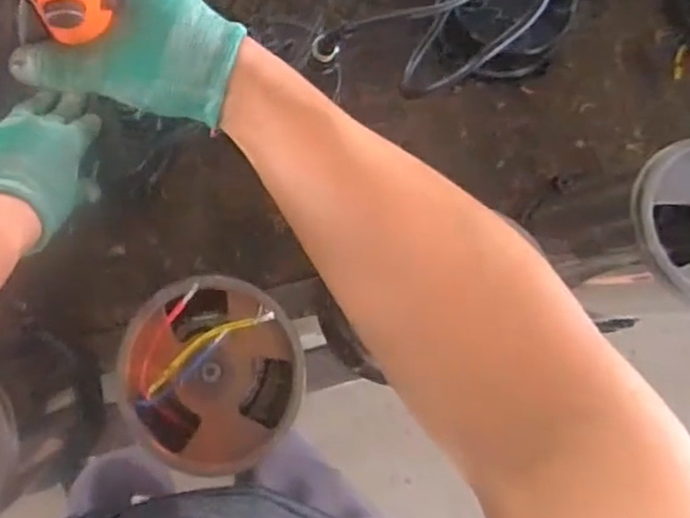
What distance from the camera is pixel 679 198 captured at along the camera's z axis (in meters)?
0.487

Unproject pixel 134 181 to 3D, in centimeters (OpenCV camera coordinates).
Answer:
(-20.5, -7.4, 59.9)

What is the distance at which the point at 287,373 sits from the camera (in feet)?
1.403

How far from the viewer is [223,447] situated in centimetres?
42.1

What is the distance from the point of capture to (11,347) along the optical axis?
1.863ft

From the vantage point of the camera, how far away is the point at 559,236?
2.140 feet

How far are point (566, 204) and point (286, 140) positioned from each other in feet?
1.266

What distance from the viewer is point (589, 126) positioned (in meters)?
0.699

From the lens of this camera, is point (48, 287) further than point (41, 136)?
Yes

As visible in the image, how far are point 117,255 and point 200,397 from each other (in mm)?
238

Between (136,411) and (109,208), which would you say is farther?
(109,208)

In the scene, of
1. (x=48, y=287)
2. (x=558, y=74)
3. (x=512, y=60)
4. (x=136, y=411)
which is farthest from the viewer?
(x=558, y=74)

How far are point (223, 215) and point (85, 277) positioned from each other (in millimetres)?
145

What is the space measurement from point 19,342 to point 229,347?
0.872 ft

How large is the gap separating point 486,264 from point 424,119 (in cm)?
37.8

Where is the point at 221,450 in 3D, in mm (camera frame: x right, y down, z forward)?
(-80, 116, 420)

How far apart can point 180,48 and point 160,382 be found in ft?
0.678

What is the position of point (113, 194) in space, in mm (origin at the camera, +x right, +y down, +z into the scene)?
(-225, -61, 597)

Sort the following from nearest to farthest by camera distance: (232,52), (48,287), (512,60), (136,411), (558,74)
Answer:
1. (232,52)
2. (136,411)
3. (48,287)
4. (512,60)
5. (558,74)

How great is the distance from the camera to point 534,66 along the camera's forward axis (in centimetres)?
65.3

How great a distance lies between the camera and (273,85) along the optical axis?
1.085ft

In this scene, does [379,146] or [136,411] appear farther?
[136,411]

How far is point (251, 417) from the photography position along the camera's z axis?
16.73 inches
